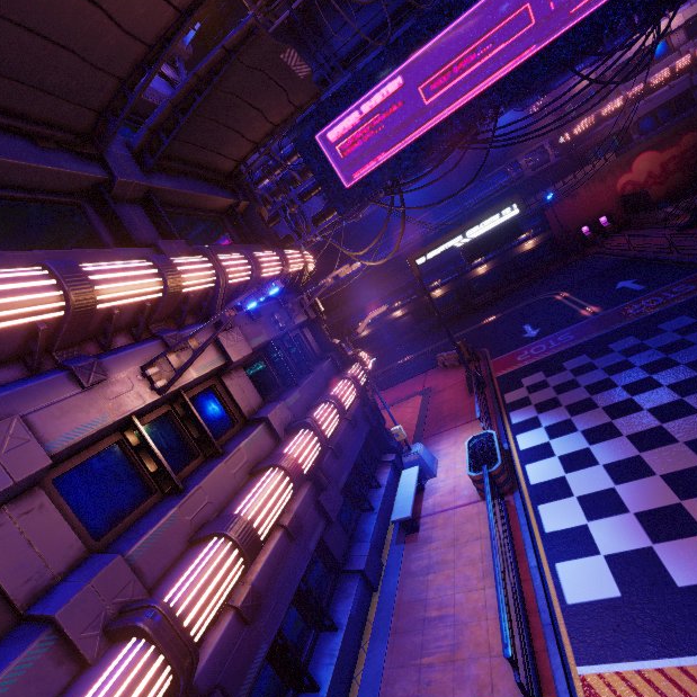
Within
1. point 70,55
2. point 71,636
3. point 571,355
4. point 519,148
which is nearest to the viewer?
point 71,636

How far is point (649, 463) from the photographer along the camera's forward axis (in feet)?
28.6

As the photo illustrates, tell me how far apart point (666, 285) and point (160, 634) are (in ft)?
75.8

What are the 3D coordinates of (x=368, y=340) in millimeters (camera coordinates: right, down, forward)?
(2523, -952, 44490)

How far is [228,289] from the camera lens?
8.88 m

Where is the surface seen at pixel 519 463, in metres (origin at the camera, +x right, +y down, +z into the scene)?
(5.39, 3.62, 11.25)

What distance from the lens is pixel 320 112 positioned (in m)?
15.9

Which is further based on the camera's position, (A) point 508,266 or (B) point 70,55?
(A) point 508,266

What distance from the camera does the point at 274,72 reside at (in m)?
8.99

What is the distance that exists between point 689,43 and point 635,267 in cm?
2274

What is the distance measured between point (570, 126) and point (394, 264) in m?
20.8

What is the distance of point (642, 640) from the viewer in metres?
5.74

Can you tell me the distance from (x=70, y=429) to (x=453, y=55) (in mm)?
17787

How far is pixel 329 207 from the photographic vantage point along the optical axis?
18.7 m

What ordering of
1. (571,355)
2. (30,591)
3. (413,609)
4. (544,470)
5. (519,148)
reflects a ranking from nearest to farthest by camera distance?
(30,591), (413,609), (544,470), (571,355), (519,148)

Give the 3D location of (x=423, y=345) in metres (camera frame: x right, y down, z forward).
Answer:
(7.07, -0.30, 33.67)

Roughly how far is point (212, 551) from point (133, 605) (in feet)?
3.55

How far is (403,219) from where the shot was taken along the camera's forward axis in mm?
17766

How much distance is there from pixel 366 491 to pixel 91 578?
29.3ft

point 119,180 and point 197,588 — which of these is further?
point 119,180

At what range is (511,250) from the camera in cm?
3660

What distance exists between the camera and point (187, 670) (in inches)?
172

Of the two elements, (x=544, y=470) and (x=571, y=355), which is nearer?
(x=544, y=470)
